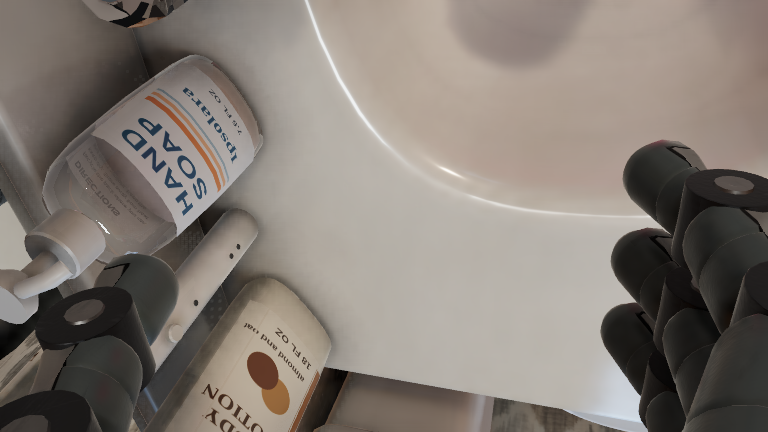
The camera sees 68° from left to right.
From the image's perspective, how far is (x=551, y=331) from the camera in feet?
1.30

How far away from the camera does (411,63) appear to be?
1.198 feet

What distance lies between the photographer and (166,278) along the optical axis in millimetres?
119

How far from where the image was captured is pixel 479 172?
0.35 meters

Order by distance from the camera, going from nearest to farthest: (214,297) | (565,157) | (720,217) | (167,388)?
(720,217), (565,157), (167,388), (214,297)

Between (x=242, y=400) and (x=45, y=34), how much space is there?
242 mm

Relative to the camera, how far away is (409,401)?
0.72 metres

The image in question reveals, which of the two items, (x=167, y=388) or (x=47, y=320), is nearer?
(x=47, y=320)

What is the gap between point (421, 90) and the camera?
36.5cm

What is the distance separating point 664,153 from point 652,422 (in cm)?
4.9

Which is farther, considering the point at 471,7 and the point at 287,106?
the point at 471,7

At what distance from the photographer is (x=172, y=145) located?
29.1 cm

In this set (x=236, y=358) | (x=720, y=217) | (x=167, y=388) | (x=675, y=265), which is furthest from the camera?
(x=167, y=388)

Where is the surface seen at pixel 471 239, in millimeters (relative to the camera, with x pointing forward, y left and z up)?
(369, -57, -15)

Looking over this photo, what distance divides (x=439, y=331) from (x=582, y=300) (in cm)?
10.9

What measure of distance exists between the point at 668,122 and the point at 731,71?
43 mm

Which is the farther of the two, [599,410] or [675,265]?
[599,410]

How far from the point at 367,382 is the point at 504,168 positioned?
47.7 cm

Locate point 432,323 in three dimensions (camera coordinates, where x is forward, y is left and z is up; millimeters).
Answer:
(426, -36, -81)

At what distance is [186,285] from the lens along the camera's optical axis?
34.9 cm

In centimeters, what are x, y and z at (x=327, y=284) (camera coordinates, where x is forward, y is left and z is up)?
(43.3, 4.3, -5.2)

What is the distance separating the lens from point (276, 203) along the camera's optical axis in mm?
398

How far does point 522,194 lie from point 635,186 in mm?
245
